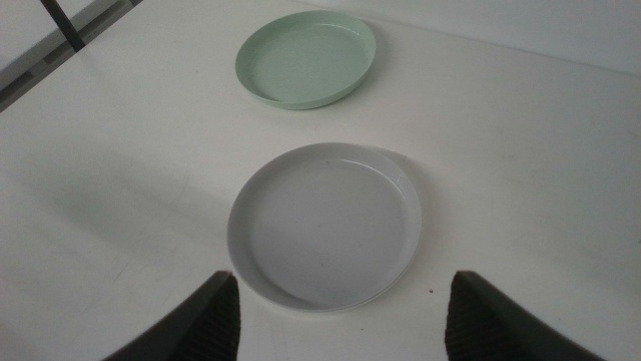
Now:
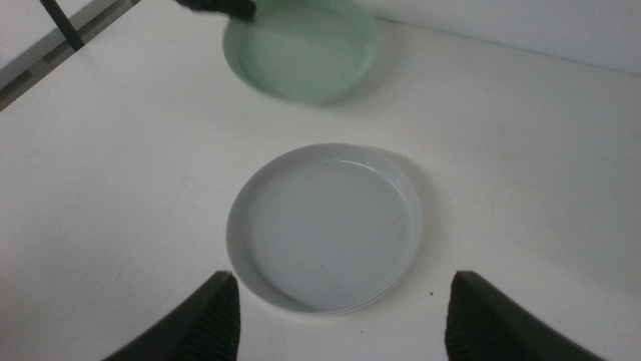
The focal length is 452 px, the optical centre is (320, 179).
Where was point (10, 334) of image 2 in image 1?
[11, 332]
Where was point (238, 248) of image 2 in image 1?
[239, 246]
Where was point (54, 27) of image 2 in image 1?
[55, 28]
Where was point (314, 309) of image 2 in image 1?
[315, 307]
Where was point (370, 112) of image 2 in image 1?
[369, 112]
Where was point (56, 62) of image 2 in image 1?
[57, 63]
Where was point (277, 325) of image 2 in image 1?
[278, 323]
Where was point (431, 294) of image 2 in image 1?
[430, 292]
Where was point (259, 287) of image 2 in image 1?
[260, 285]
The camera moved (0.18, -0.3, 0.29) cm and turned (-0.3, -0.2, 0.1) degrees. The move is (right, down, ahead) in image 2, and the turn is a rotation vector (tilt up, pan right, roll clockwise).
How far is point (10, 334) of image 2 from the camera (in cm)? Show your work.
Same point in image 1: (11, 332)
Lens distortion: small
With the camera's turn undone = (11, 332) rotated by (0.3, 0.2, -0.1) degrees = (14, 330)
Disparity in x = 14 − 10 = 4 px, too small to triangulate
Depth by eye ≈ 43.9 cm
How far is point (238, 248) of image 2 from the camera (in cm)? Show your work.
Same point in image 1: (239, 246)
Lens distortion: small
With the camera's turn undone = (239, 246) rotated by (0.3, 0.2, -0.1) degrees = (241, 244)
Disparity in y = 244 − 248 = -4 px, too small to triangulate
Depth by eye ≈ 43.6 cm
